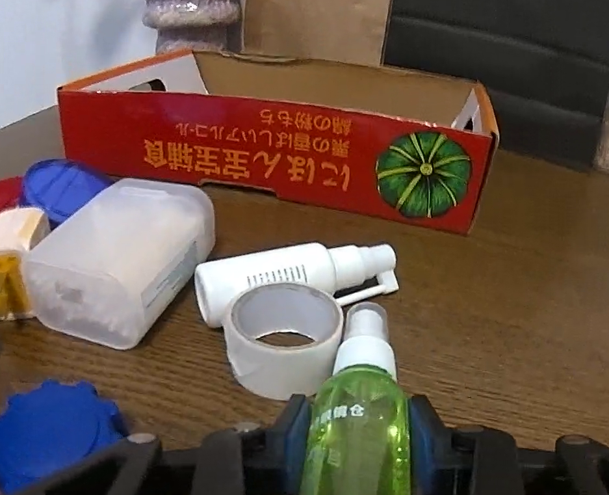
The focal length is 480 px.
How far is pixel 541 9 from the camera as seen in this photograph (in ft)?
1.425

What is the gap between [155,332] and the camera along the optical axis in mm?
210

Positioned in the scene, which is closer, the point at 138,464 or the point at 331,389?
the point at 138,464

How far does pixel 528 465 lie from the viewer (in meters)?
0.081

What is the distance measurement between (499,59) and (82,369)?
0.497 meters

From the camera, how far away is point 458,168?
0.290 m

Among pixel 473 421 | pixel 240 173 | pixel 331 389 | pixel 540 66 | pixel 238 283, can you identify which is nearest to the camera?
pixel 331 389

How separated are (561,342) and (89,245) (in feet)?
0.765

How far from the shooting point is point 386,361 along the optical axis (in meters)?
0.142

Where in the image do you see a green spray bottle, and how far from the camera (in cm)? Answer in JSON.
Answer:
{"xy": [356, 465], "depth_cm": 11.0}

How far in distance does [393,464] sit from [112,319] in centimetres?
13.3

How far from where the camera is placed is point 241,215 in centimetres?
31.6

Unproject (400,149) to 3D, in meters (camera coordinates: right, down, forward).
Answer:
(0.059, -0.062, 0.295)

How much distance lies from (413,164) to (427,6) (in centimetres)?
29.5

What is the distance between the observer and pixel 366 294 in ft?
0.784

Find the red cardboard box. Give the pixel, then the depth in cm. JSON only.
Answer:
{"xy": [280, 149], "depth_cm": 31.8}

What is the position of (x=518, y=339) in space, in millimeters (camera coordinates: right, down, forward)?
(106, 45, 220)

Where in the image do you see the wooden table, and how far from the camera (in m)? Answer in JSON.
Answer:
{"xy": [585, 332], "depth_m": 0.227}

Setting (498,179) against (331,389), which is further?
(498,179)

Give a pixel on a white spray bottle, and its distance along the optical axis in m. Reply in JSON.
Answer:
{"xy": [293, 272], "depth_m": 0.215}

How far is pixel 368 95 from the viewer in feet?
1.666
